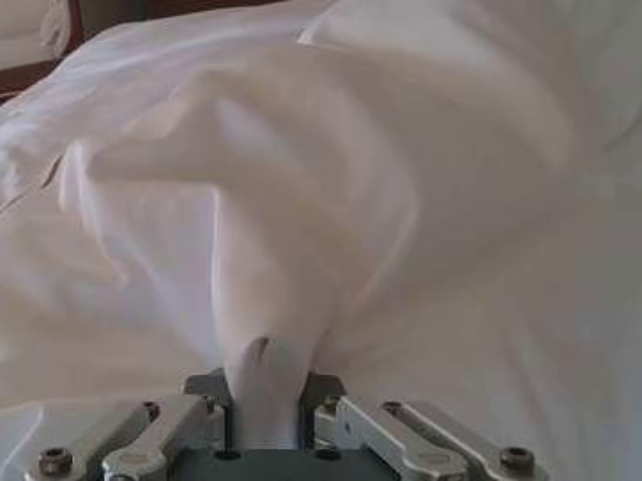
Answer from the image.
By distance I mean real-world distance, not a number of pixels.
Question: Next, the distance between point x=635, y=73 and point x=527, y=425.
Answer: That's roughly 29.9 centimeters.

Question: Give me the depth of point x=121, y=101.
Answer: It's 111.3 centimeters away.

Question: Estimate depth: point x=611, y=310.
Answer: Close to 46.4 centimeters.

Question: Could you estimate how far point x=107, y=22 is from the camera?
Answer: 320.7 centimeters.

